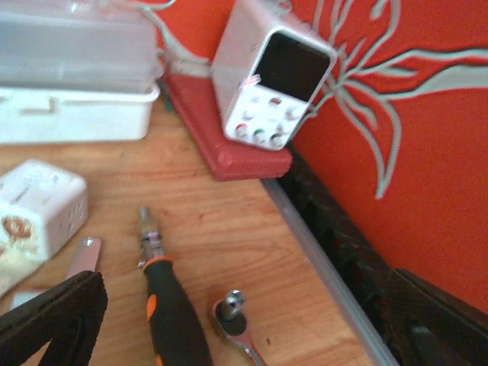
Question: How much lateral travel brings the tool tip in line with the small white box seen at (36, 114)?
Answer: Left by 227 millimetres

Question: How far is the white power cube seen at (43, 196) displaced sideways from the gripper fingers?
Answer: Left by 158 millimetres

Question: Distance the end effector must still advance to draw level with the small white box seen at (36, 114)?
Answer: 239 millimetres

Question: Need depth of the white power cube seen at (43, 196) from the camera.
Answer: 229 millimetres

